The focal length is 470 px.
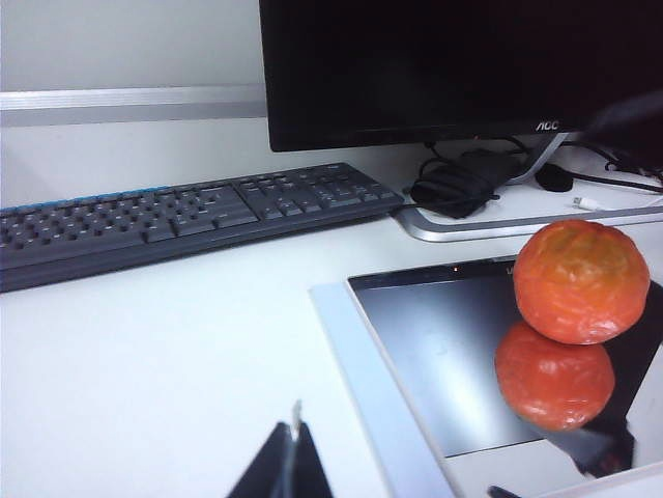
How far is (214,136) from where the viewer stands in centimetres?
52.5

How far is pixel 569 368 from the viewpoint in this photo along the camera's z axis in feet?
0.928

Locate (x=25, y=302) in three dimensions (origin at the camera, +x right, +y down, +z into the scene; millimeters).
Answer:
(-228, 38, 343)

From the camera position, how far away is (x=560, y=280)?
27.0 centimetres

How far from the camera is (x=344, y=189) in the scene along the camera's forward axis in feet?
1.578

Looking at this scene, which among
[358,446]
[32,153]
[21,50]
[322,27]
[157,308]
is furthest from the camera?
[32,153]

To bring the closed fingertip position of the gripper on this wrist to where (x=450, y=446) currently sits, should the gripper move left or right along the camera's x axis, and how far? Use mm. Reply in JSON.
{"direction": "right", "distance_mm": 63}

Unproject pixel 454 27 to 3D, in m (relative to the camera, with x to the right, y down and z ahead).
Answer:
(0.095, -0.185, 0.393)

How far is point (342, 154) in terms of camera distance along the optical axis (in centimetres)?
57.3

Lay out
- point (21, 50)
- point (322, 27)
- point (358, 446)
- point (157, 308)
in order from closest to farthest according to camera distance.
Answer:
point (358, 446) < point (157, 308) < point (322, 27) < point (21, 50)

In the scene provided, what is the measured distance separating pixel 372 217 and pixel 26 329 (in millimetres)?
309

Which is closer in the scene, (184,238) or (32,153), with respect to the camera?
(184,238)

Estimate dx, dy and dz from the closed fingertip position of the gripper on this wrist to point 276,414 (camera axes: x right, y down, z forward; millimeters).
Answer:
(-25, 49, 156)

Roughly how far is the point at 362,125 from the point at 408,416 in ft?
0.875

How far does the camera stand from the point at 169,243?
0.389 metres

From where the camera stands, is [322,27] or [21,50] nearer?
[322,27]

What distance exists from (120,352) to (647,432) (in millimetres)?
301

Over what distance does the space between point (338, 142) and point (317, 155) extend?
13.9cm

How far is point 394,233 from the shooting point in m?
0.450

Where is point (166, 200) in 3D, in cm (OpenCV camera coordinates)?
(-16.5, -4.7, 44.8)

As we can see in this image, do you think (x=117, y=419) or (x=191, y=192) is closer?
(x=117, y=419)

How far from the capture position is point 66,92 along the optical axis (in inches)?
18.53

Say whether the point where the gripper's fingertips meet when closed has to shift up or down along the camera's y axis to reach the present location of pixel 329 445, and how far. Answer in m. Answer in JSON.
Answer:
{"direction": "down", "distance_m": 0.059}

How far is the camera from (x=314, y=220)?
440 mm

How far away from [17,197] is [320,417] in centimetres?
44.9

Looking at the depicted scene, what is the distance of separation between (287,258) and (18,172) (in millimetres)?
320

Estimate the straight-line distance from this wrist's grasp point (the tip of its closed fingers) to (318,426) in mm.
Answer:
158
